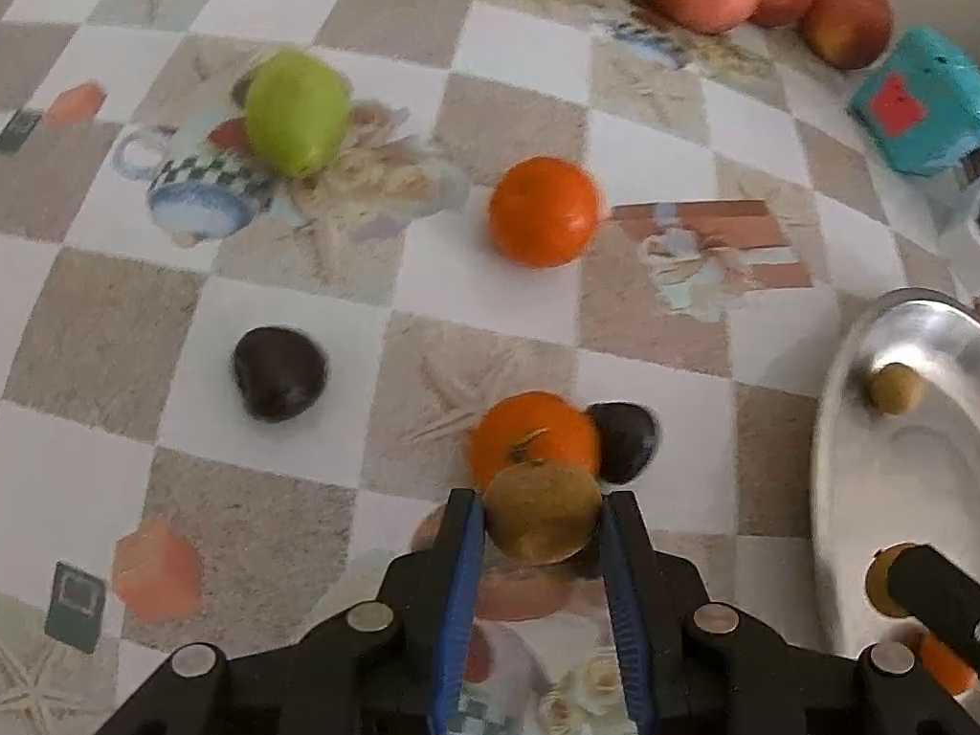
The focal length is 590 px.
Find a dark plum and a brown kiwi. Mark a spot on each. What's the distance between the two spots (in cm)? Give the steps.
Dark plum: pixel (626, 439), depth ≈ 17.7 cm
Brown kiwi: pixel (542, 513), depth ≈ 12.3 cm
Offset in the image plane ≈ 2.8 cm
Depth offset = 17.7 − 12.3 = 5.4 cm
Total distance = √(offset in the image plane² + depth offset²) = √(2.8² + 5.4²) = 6.1 cm
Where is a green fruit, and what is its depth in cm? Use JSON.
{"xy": [296, 114], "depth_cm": 17.8}
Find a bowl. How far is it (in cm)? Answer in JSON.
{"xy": [956, 348], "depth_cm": 25.8}
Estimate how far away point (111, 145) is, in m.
0.183
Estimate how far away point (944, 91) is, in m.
0.280
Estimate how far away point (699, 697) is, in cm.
6.8
